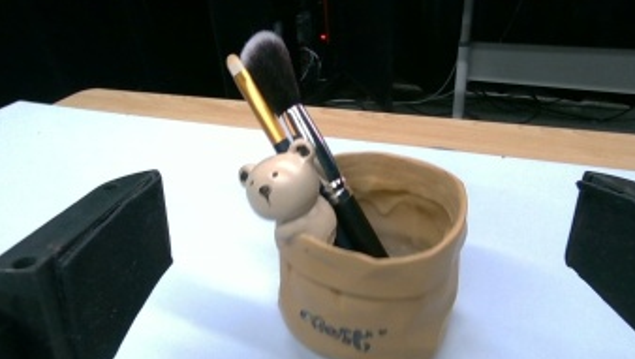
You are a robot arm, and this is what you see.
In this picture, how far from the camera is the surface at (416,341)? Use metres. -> The surface at (416,341) sits about 0.161 m away.
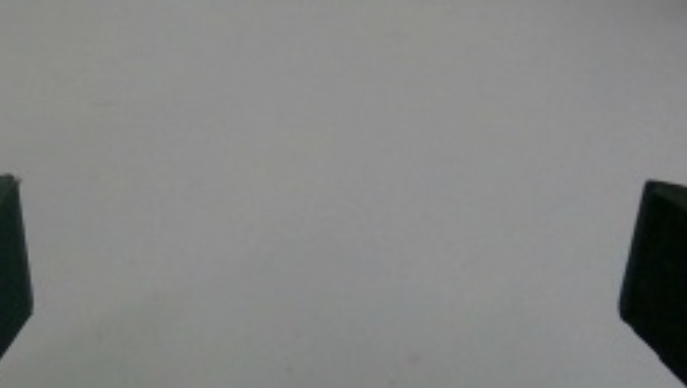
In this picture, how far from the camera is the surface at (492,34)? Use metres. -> The surface at (492,34) sits about 0.307 m away.
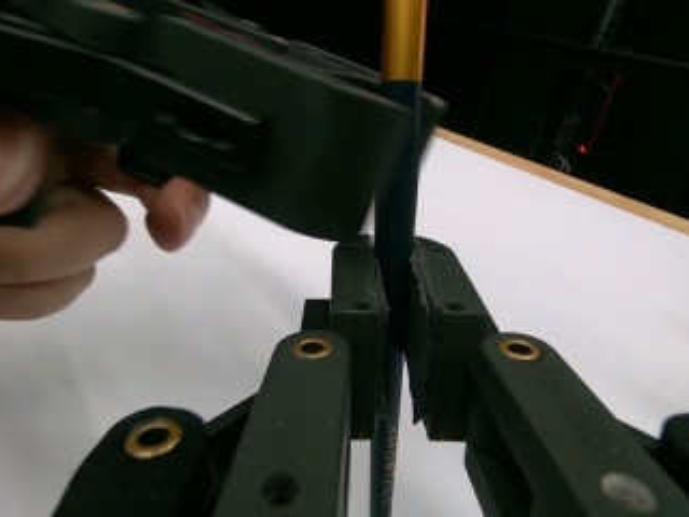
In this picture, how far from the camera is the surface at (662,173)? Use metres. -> The surface at (662,173) sits about 1.523 m away.
